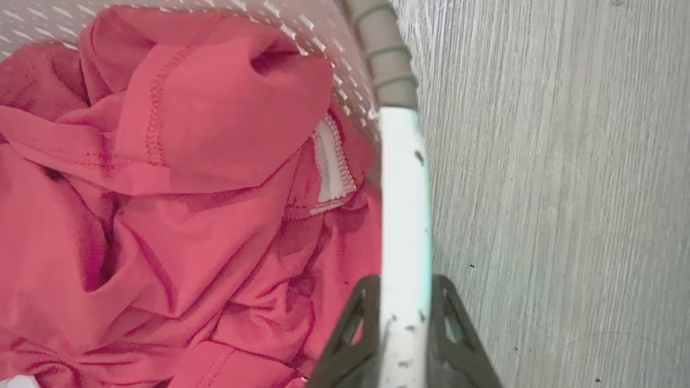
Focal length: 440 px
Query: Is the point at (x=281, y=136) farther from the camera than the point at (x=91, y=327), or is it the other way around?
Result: point at (x=91, y=327)
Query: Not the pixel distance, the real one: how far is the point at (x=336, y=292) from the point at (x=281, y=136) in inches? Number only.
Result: 3.5
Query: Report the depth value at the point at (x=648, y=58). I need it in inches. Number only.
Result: 9.3
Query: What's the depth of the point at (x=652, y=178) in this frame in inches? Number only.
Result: 9.2
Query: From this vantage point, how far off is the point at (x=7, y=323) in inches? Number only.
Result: 9.2
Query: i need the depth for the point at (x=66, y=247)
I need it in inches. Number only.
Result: 8.8
